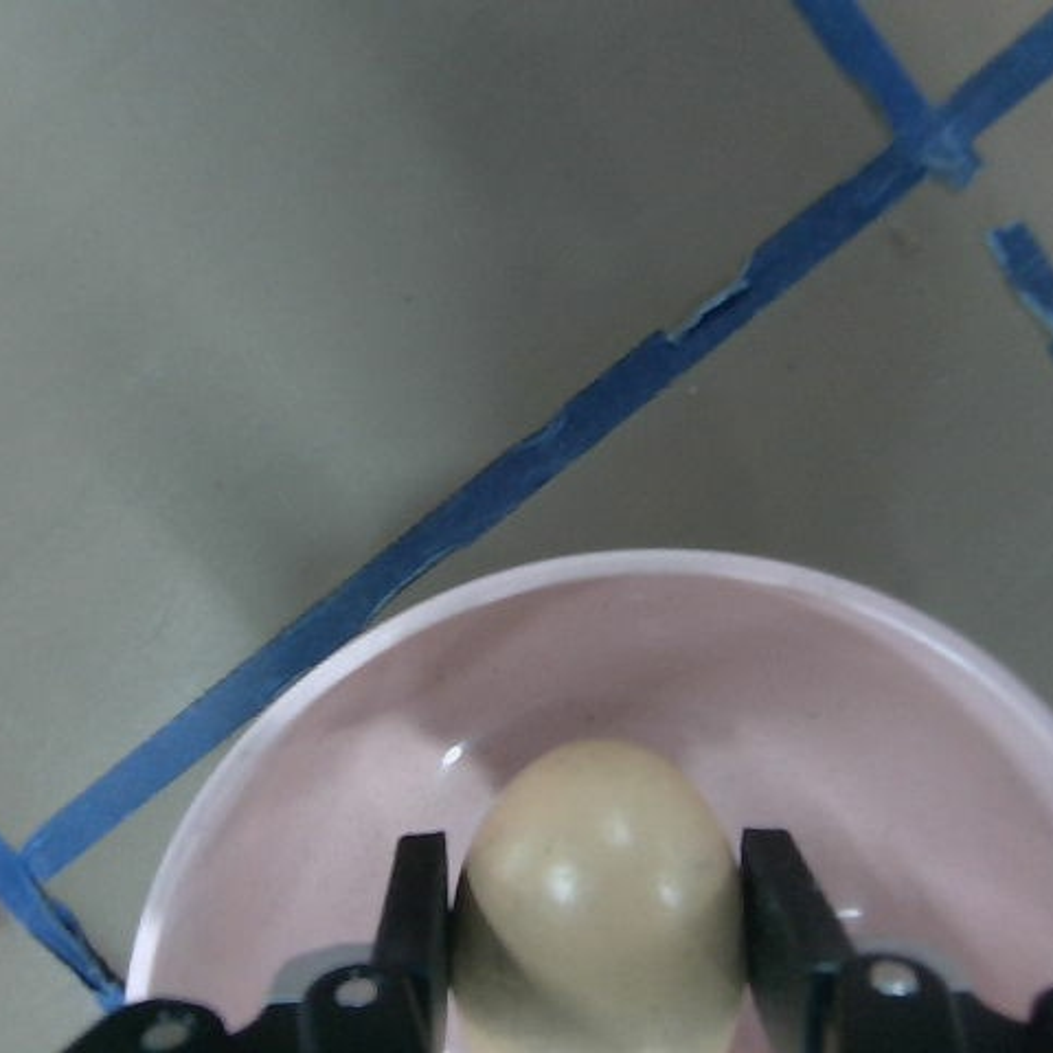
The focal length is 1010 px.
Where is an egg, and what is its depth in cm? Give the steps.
Pixel: (597, 904)
Opposite edges: (457, 896), (740, 896)
Span in pixels = 740 − 457 = 283 px
Actual span ≈ 4.1 cm
Depth = focal length × actual span / span in pixels = 1010 × 4.1 / 283 = 14.6 cm
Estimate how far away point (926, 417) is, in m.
0.212
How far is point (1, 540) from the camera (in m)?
0.212
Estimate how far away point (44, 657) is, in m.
0.216
